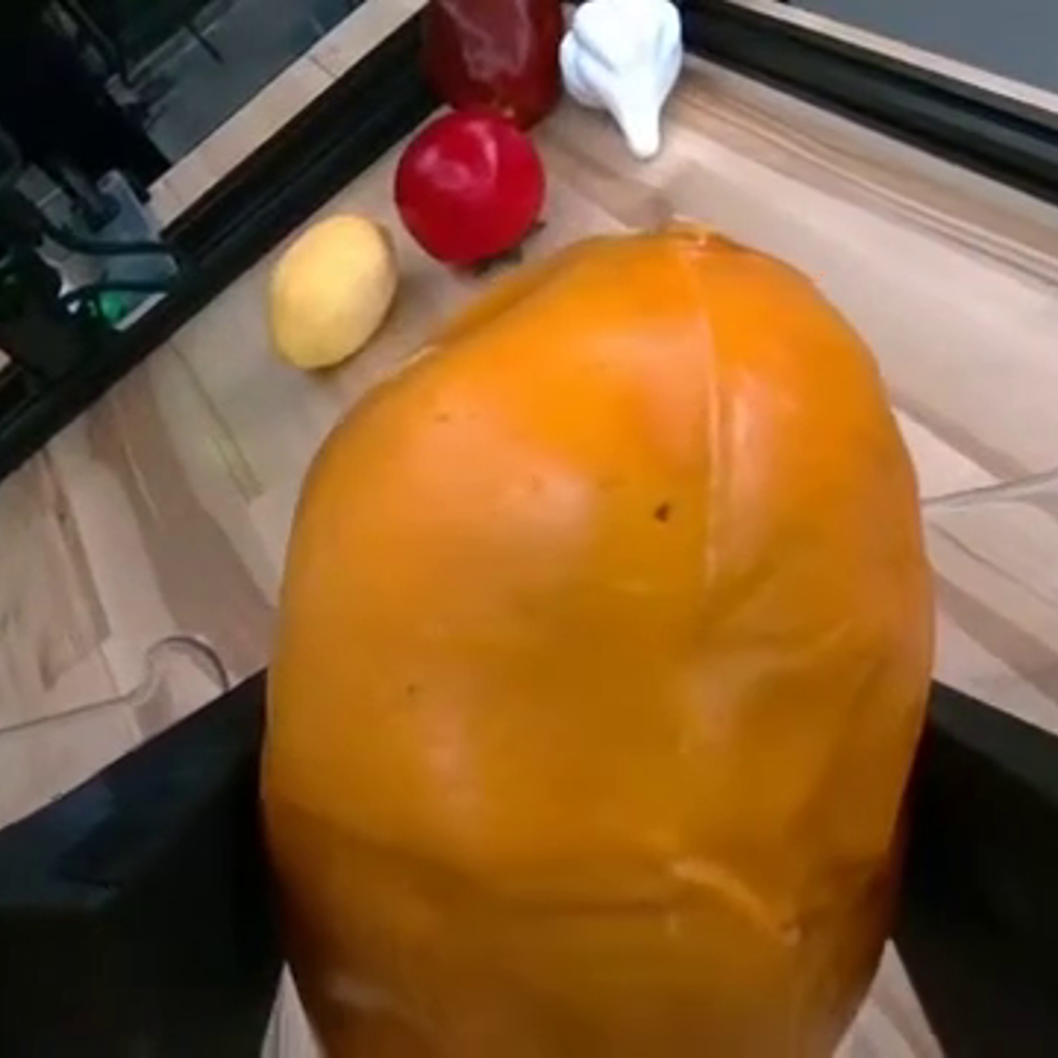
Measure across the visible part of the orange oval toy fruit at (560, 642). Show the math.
Actual span ≈ 5.4 cm
Opposite edges: (277, 642), (930, 642)
Span in pixels = 930 - 277 = 653 px
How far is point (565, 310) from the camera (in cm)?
7.5
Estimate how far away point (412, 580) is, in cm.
7.0
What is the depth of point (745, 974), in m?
0.070
